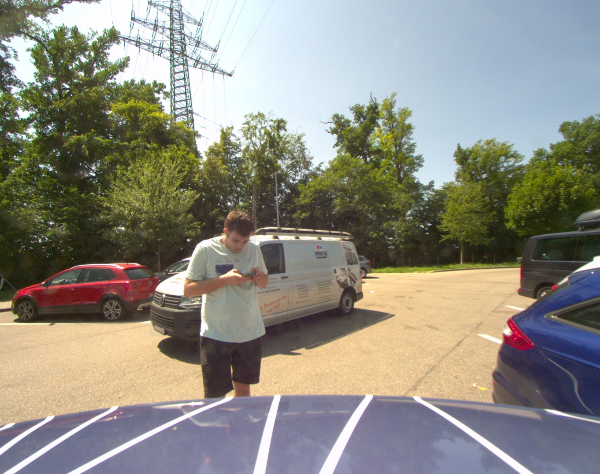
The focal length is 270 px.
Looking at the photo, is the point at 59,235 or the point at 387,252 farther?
the point at 387,252

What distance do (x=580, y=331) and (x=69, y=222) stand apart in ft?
92.1

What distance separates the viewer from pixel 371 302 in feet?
31.0

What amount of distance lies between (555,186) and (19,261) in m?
44.1

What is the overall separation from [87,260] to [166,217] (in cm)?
890

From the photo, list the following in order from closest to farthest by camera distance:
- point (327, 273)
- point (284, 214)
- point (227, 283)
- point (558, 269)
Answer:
point (227, 283) < point (327, 273) < point (558, 269) < point (284, 214)

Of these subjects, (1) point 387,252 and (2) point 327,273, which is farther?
(1) point 387,252

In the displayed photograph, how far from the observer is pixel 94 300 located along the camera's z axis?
6324mm

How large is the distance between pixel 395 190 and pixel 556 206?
43.5 feet

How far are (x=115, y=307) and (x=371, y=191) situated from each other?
1228 inches

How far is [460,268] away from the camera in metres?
23.7

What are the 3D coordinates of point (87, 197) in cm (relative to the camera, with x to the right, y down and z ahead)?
(-1602, -294, 1951)

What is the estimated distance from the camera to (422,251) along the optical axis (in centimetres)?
3612

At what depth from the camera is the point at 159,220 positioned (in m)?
15.7

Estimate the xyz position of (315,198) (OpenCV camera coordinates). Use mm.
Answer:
(1473, -3831, 28507)

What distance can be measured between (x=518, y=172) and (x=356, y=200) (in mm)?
33639

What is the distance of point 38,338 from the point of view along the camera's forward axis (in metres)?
5.48

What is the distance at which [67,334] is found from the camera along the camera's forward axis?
5762 mm

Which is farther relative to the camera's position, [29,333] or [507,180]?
[507,180]

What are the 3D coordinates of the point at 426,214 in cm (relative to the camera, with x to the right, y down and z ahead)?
(1615, -276, 3698)

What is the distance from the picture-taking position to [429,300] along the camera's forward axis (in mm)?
9467

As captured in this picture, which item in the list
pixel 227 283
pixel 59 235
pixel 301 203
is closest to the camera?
pixel 227 283

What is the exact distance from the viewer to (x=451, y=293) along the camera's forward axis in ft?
36.6
